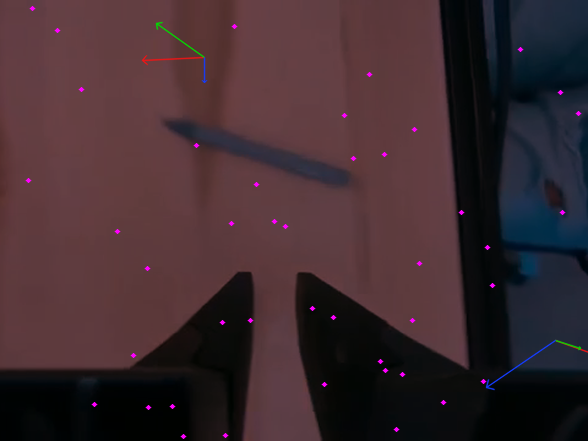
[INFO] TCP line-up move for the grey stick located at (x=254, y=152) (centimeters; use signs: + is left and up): 0.6, 2.3
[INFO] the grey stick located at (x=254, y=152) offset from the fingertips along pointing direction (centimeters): 9.1
